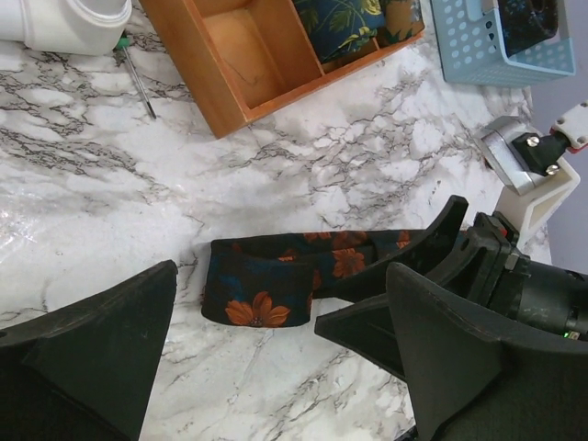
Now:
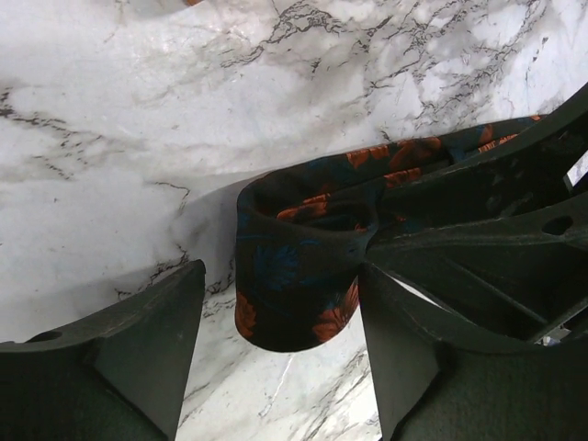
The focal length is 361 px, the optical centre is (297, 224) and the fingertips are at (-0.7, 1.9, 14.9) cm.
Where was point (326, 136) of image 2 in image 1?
[285, 211]
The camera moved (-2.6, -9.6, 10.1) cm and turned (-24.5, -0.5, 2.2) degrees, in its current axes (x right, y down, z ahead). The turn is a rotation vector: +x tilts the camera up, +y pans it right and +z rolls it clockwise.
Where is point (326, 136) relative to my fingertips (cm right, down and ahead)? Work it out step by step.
Same point in image 1: (285, 211)
Lens distortion: small
With the camera's turn undone = (285, 211) rotated by (24.5, 0.5, -2.2) degrees = (283, 44)
Parallax in y = 44 - 136 = -92 px
Pixels from centre = 44 - 224 = -180 px
Depth = (focal length · move down - pixels from centre · move ahead) / parallax = (361 · (-9.6) - (-180) · 10.1) / (-92) = (-3465.6 - (-1818)) / (-92) = -1647.6 / (-92) = 17.9 cm
Right of the camera = (x - centre x) · depth / focal length = (326 - 297) · 17.9 / 361 = 1.4 cm
Down from the camera = (y - centre y) · depth / focal length = (136 - 224) · 17.9 / 361 = -4.4 cm
Offset = (right, down, depth) - fingertips = (1.4, -4.4, 17.9) - (-0.7, 1.9, 14.9) = (2.1, -6.3, 3.0) cm
Would the fingertips close on that exact spot? no
